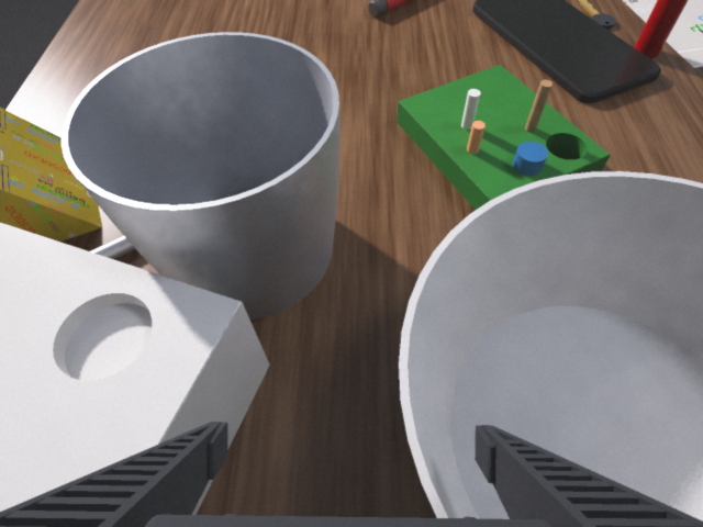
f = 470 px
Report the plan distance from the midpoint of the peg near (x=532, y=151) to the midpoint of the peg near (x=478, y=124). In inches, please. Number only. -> 1.3
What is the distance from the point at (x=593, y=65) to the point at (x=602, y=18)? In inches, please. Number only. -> 3.1
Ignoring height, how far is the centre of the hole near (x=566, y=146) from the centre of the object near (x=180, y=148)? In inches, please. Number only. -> 7.8
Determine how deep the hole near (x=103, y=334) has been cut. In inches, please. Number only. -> 0.3
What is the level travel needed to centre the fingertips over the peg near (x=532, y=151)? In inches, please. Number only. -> 7.8
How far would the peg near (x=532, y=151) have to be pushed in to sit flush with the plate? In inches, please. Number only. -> 0.4
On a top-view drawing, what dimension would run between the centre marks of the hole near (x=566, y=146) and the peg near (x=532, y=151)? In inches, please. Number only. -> 1.2
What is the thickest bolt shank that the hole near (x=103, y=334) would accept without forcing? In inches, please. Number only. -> 1.4
